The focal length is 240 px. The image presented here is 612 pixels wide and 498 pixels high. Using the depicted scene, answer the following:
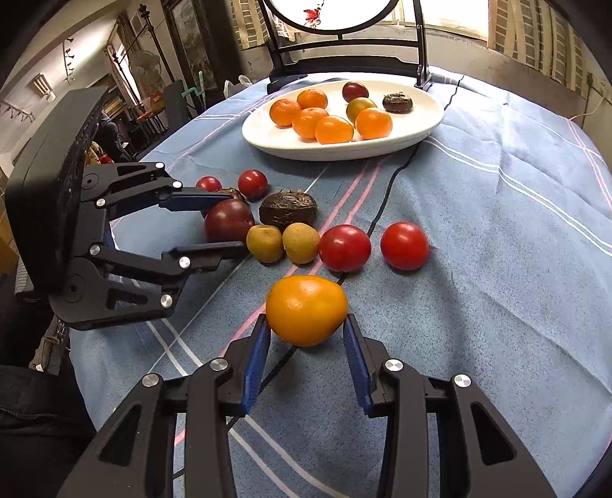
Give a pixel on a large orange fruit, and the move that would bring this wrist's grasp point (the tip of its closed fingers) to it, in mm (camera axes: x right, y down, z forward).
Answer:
(306, 308), offset (-2, -16, -28)

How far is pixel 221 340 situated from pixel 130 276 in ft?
0.235

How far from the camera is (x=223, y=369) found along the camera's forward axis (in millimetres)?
73

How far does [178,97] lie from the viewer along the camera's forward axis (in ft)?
4.515

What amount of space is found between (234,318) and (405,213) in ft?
0.468

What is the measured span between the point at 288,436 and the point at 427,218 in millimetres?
168

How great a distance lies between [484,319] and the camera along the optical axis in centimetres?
10.1

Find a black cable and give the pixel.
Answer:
(384, 201)

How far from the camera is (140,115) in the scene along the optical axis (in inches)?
95.34

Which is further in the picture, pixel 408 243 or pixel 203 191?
pixel 203 191

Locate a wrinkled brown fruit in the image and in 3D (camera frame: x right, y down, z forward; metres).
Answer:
(287, 208), at (-0.014, -0.036, 0.160)

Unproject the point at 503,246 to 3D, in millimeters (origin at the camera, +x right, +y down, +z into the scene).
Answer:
(148, -11, 132)

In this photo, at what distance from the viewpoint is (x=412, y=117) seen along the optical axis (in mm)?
240

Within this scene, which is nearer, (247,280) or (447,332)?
(447,332)

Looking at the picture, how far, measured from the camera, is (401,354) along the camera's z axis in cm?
11.3

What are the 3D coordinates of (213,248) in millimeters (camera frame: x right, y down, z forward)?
(-62, -9, 147)

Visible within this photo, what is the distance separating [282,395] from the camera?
4.49 inches

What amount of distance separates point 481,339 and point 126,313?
19.3cm

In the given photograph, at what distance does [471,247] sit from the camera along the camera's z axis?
139mm

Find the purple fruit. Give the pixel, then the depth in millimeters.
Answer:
[228,219], 160 millimeters

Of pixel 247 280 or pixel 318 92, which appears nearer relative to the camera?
pixel 247 280
